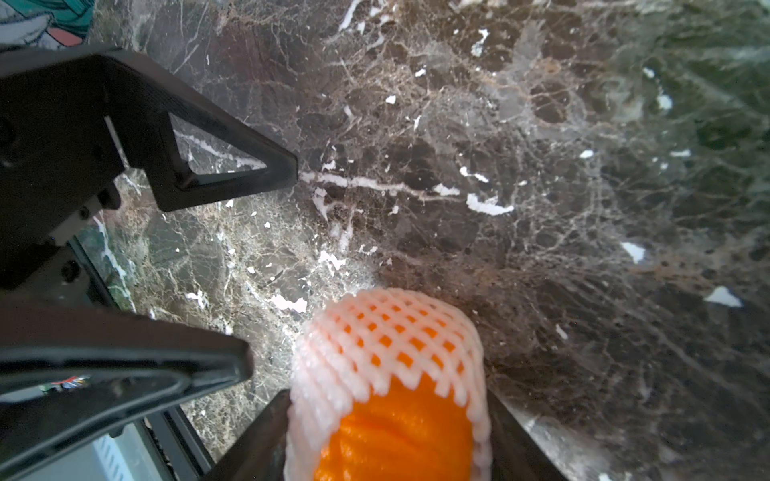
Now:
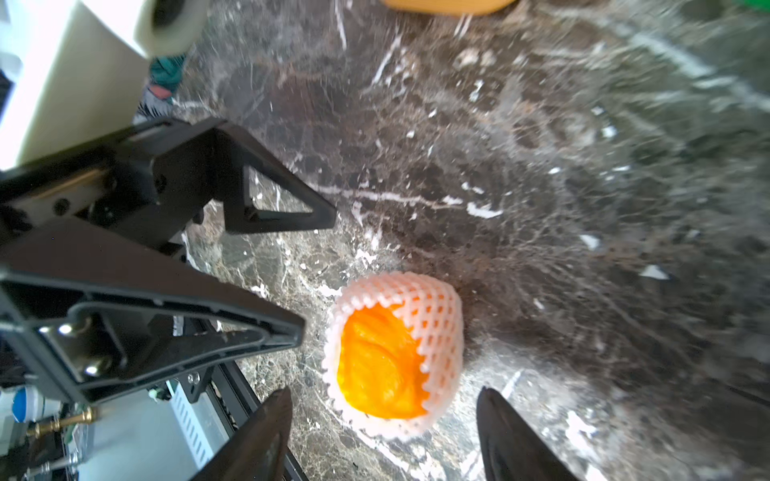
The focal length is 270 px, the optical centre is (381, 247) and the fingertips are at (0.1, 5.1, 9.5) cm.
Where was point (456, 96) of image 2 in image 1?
[453, 48]
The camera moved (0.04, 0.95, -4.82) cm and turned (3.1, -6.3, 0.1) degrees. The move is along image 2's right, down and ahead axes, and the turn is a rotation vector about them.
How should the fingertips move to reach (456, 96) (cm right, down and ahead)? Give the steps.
Match in image 1: (453, 48)
Lens distortion: small
Corrected for the turn = (453, 48) rotated by (-3.1, 6.3, -0.1) degrees = (482, 63)
Disparity in y = 63 - 96 = -33 px
Pixels from centre = 63 - 247 = -184 px
Depth = (focal length * move down - pixels from centre * move ahead) / disparity = (270 * 0.95 - (-184) * (-4.82)) / (-33) = (256.5 - 886.88) / (-33) = -630.38 / (-33) = 19.1 cm
Right of the camera: about 5.3 cm
Down from the camera: about -10.0 cm
Offset = (right, down, depth) - fingertips = (5.3, -10.0, 19.1) - (0.1, 5.1, 9.5) = (5.2, -15.1, 9.6) cm
Between the fingers? no
